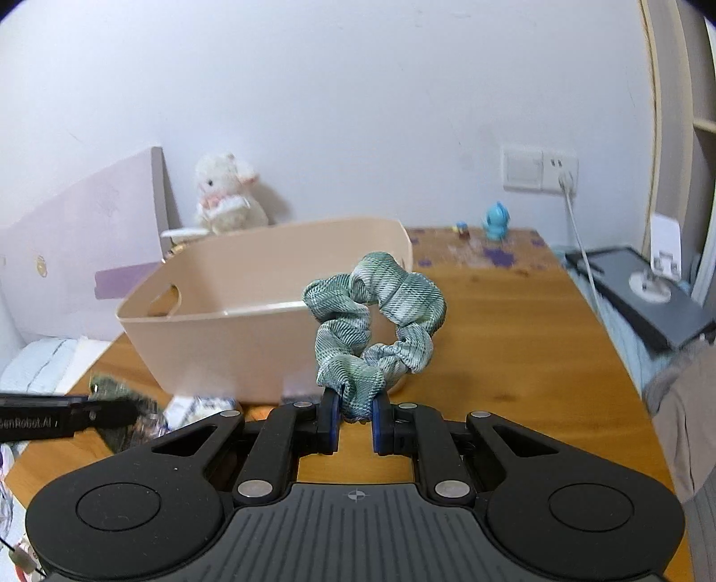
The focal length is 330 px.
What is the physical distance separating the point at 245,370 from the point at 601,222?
77.8cm

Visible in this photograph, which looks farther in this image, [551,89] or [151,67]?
[151,67]

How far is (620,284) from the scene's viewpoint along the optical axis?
1.582ft

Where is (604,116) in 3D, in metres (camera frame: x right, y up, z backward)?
(0.529, 0.420, -0.466)

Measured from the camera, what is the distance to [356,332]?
0.14 m

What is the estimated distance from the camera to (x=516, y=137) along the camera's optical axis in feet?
1.80

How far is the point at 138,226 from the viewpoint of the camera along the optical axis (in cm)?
71.7

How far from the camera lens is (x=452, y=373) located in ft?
1.08

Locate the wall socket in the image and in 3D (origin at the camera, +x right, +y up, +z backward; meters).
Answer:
(539, 170), at (0.383, 0.299, -0.571)

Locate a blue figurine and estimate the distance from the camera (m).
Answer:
(496,221), 0.583 m

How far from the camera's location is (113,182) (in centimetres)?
69.0

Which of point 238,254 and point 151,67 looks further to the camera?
point 151,67

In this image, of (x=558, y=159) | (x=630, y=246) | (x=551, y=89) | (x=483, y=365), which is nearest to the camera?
(x=483, y=365)

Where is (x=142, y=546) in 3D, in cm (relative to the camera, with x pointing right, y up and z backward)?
(-3.4, -3.7, -3.5)

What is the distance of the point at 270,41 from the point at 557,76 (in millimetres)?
597

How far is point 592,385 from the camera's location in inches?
10.90

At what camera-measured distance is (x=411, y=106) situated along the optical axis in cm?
56.1

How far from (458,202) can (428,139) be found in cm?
14.7

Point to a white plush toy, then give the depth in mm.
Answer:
(226,197), 617 mm

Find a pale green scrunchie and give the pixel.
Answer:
[380, 314]

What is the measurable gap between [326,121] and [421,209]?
274 millimetres
